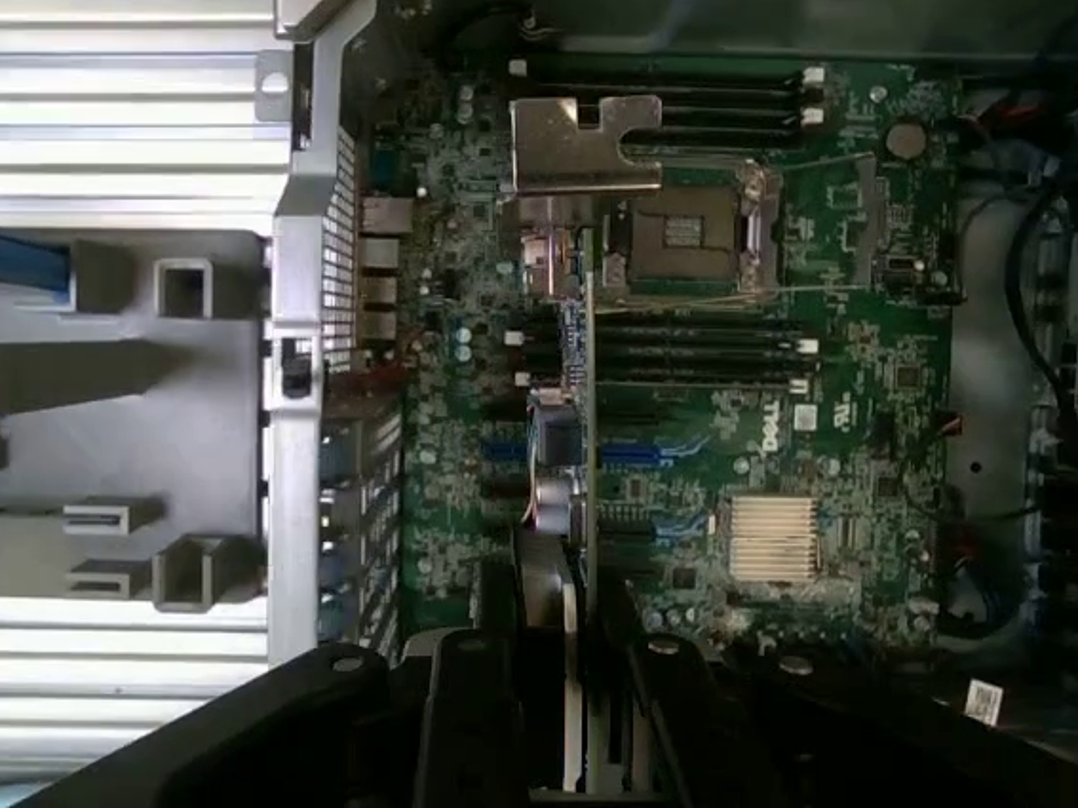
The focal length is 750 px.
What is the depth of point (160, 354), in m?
0.41
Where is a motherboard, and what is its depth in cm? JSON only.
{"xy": [769, 407], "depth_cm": 38.8}
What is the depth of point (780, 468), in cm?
38.9
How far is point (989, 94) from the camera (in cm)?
38.4
